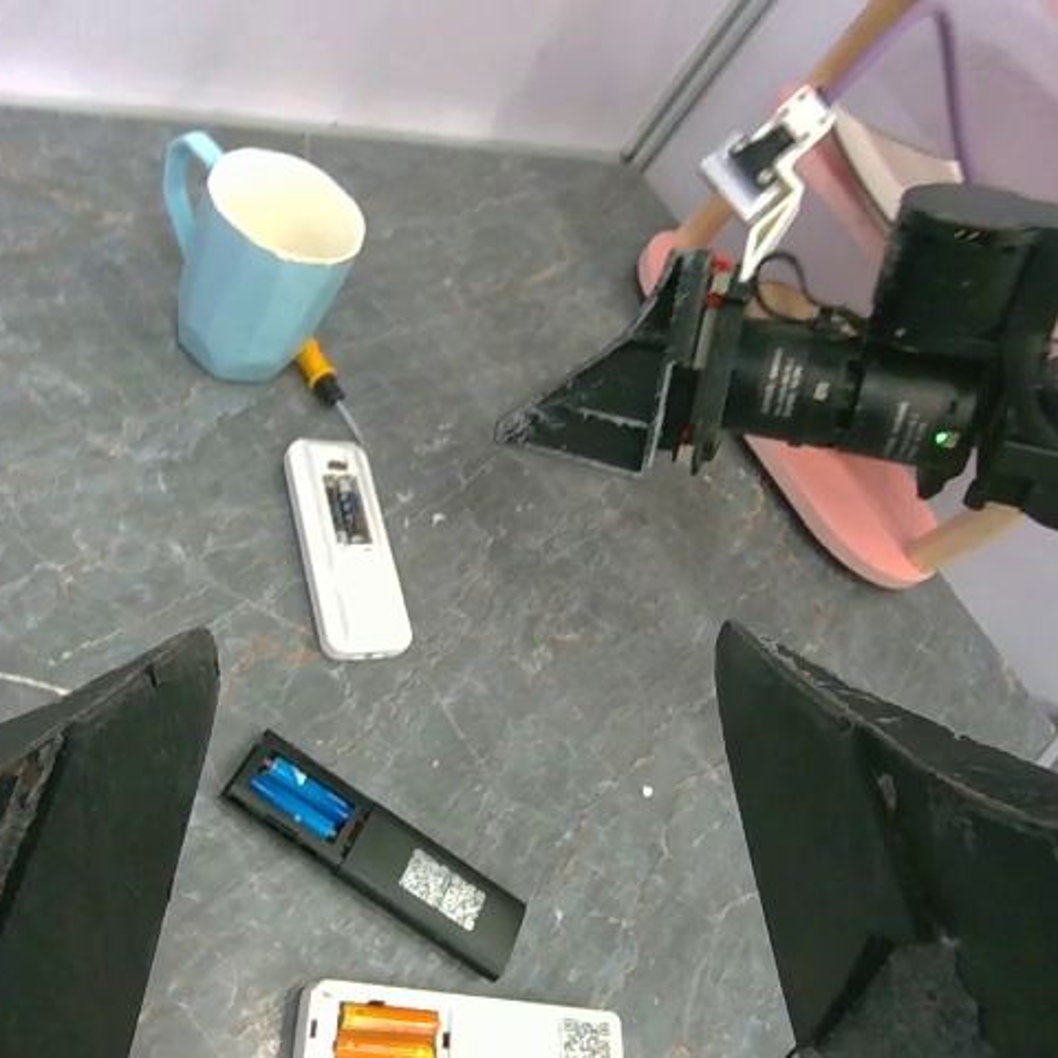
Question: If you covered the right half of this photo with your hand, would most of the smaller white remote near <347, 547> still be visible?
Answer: yes

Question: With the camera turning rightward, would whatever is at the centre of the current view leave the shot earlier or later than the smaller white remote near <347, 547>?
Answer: later

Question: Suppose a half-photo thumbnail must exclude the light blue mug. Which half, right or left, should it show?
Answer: right

